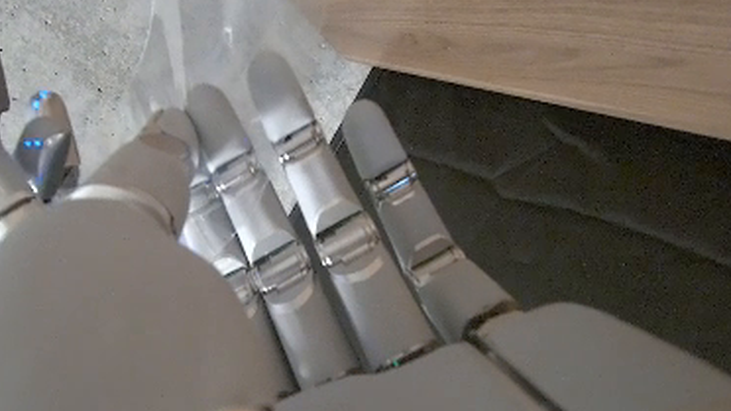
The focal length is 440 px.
### What's the as-the-crow-flies distance from the surface at [439, 111] to the surface at [702, 221]? A rough figure will do.
Around 36 cm

### Of the two, the surface at [661, 95] and the surface at [372, 44], which one is farther back?
The surface at [372, 44]

### How far away from the viewer does the surface at [702, 221] sit? A rough figure will do.
Around 42 cm

### Say which is nearer to the lens: the surface at [586, 111] or the surface at [439, 111].
The surface at [586, 111]

### what depth is the surface at [602, 176] at
A rough figure will do.
Around 49 cm

### Need depth of the surface at [431, 111] from the camera. A rough figure will do.
Around 72 cm

